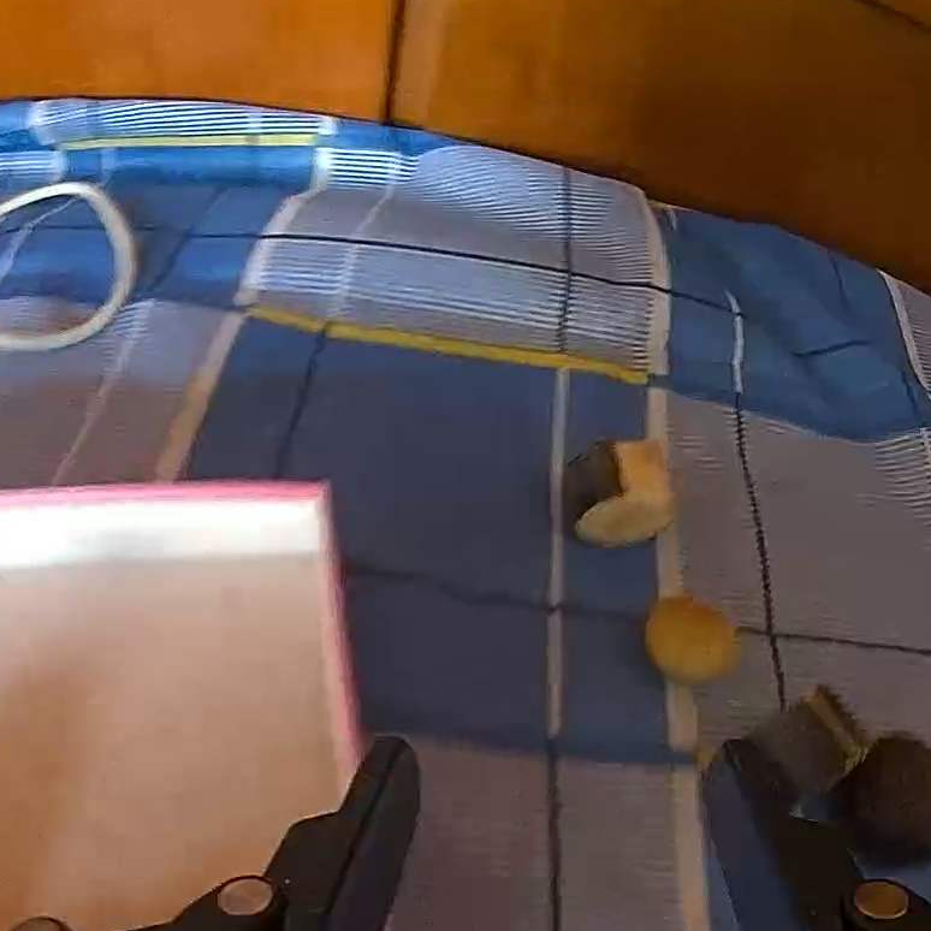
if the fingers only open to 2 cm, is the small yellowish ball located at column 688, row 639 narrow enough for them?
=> No
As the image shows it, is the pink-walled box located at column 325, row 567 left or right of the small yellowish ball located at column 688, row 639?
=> Left
